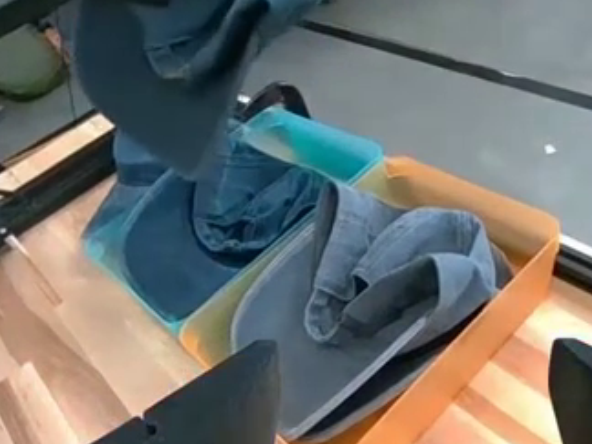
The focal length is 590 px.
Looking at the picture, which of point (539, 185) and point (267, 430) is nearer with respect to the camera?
point (267, 430)

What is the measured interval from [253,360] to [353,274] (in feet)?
1.168

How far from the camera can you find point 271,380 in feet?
0.319

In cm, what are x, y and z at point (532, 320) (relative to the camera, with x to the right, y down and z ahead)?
(18.6, 7.7, 44.2)

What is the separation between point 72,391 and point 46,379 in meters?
0.039

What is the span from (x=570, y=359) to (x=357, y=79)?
2669 mm

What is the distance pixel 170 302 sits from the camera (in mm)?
552

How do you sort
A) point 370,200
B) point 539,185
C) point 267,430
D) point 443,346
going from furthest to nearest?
point 539,185 → point 370,200 → point 443,346 → point 267,430

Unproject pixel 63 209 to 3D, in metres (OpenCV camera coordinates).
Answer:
(-0.293, -0.015, 0.796)

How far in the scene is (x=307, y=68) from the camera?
2879 mm

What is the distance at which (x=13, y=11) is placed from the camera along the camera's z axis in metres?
1.138

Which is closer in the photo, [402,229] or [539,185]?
[402,229]

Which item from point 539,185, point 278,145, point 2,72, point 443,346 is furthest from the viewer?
point 2,72

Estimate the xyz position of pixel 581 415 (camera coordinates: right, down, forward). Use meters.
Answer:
(0.045, 0.030, 0.086)

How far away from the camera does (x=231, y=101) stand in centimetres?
44.9

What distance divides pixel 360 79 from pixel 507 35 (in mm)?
667

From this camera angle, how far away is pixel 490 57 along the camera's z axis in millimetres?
2455

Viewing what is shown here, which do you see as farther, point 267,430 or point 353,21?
point 353,21

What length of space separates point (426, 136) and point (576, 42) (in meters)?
0.792

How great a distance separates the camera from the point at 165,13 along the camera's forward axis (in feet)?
1.487

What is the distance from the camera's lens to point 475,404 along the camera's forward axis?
0.407 metres

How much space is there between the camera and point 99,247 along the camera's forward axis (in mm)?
625

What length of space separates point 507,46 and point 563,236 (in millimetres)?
2265
